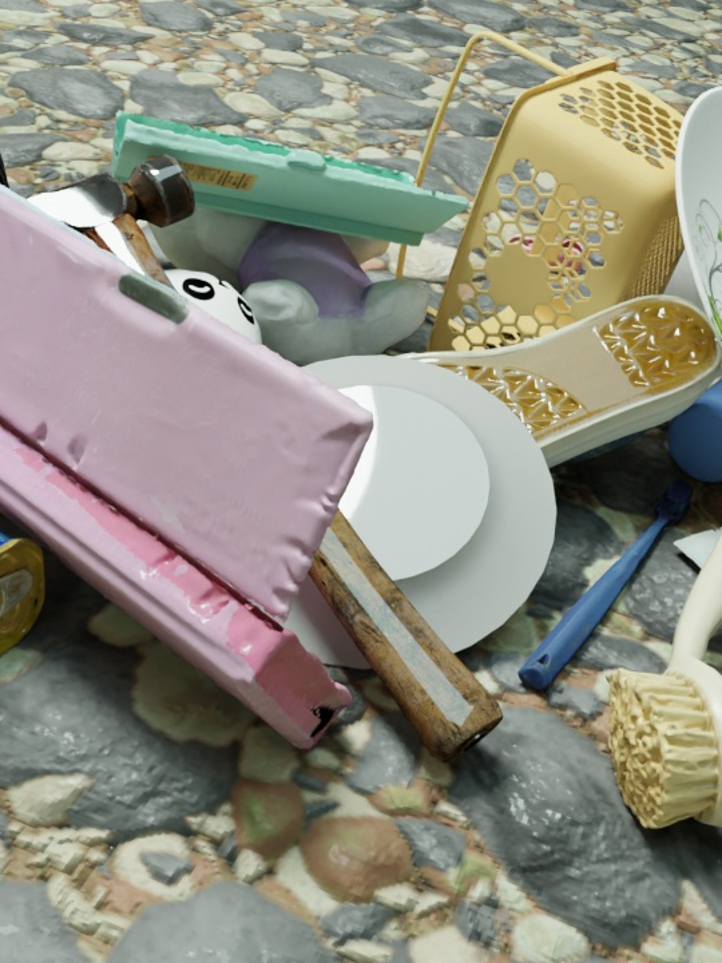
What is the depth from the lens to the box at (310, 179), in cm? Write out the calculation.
Edge pixels: (112, 148), (449, 219)
Real size across the line of sight ≈ 19.4 cm
Size in pixels = √((449 - 112)² + (219 - 148)²) = 344 px
Focal length ≈ 1230 px
Depth = focal length × real size / size in pixels = 1230 × 19.4 / 344 = 69.4 cm
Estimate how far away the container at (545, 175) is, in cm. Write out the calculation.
Edge pixels: (487, 30), (487, 349)
Real size across the line of sight ≈ 19.0 cm
Size in pixels = 349 - 30 = 319 px
Depth = focal length × real size / size in pixels = 1230 × 19.0 / 319 = 73.3 cm
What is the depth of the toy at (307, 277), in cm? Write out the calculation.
Edge pixels: (195, 211), (391, 346)
Real size across the line of sight ≈ 14.9 cm
Size in pixels = √((391 - 195)² + (346 - 211)²) = 238 px
Depth = focal length × real size / size in pixels = 1230 × 14.9 / 238 = 77.0 cm
